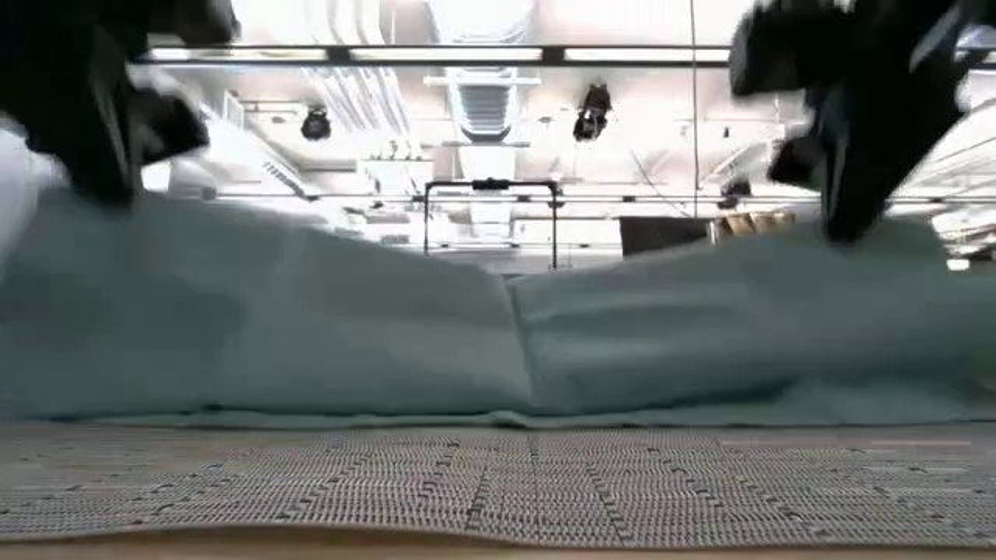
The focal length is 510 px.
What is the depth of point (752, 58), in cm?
28.8
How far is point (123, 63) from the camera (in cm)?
24.5
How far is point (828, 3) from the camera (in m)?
0.264
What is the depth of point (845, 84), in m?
0.296
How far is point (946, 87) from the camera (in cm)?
24.9
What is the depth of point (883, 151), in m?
0.267
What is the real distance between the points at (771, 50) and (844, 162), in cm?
7.4
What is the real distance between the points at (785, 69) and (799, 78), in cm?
1.5
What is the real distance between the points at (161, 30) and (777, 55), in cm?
33.7
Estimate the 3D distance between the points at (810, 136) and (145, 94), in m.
0.370
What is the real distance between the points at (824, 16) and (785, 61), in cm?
2.9
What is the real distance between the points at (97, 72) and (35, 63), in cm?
2.2
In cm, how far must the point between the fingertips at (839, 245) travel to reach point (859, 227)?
1.2
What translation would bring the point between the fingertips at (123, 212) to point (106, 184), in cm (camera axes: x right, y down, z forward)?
-0.4, -1.2, -0.6
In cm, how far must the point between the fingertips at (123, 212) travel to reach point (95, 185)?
1.6
